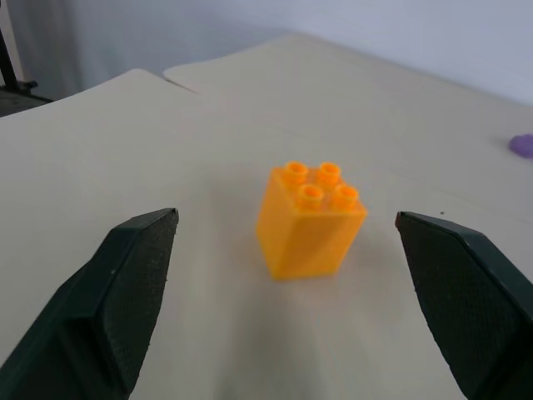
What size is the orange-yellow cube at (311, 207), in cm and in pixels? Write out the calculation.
Real size ~ 5.4 cm
Edge pixels: (307, 277), (314, 167)
Size in the image = sqrt((314 - 307)**2 + (277 - 167)**2) = 110 px
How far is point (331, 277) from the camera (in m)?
0.159
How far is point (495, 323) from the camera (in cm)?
6.2
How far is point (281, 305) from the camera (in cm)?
14.2
